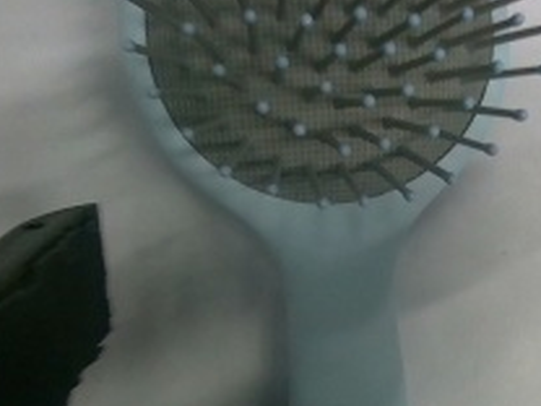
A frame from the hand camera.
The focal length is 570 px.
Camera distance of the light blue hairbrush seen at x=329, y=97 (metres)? 0.090 m
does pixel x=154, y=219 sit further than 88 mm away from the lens Yes
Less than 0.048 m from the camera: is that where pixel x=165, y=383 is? No
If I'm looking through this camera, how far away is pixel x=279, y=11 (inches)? 3.5 in
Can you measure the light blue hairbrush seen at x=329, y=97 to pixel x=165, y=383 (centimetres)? 6.9 cm
